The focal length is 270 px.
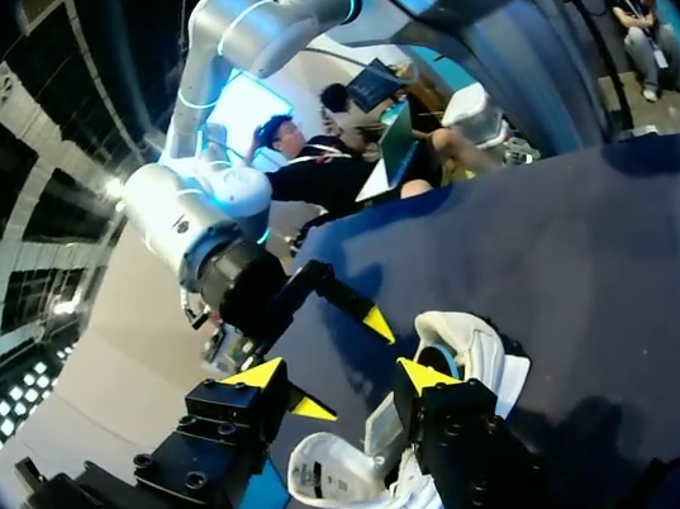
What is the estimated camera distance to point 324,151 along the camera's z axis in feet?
4.807

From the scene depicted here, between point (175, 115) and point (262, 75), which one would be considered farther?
point (175, 115)

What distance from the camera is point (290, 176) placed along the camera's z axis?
4.785 feet

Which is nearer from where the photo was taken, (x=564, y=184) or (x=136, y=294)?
(x=564, y=184)

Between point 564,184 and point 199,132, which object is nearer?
point 564,184

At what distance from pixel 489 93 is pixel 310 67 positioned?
220.7 cm

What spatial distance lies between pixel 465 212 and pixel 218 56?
19.57 inches

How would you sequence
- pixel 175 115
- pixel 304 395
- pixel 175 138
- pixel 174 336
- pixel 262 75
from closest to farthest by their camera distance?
pixel 304 395, pixel 262 75, pixel 175 115, pixel 175 138, pixel 174 336

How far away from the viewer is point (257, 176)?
1.201 ft

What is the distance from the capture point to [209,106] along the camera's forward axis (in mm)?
455

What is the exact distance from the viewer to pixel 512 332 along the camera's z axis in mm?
235

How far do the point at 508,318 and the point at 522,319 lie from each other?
0.018m

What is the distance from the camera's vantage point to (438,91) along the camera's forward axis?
232.5 cm

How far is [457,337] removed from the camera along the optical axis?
0.586 feet

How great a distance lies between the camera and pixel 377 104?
229.8 cm

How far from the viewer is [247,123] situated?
1.556m

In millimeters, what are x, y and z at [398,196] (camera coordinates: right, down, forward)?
(244, -242, 1089)

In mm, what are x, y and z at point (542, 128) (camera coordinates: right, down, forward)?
(507, -320, 473)

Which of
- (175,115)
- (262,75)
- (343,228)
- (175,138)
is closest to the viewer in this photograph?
(262,75)

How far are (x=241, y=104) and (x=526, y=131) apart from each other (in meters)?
1.631

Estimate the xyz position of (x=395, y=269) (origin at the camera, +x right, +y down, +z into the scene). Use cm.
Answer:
(10.1, 2.6, 48.0)

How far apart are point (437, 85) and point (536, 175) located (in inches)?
102.83

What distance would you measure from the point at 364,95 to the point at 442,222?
7.654 feet
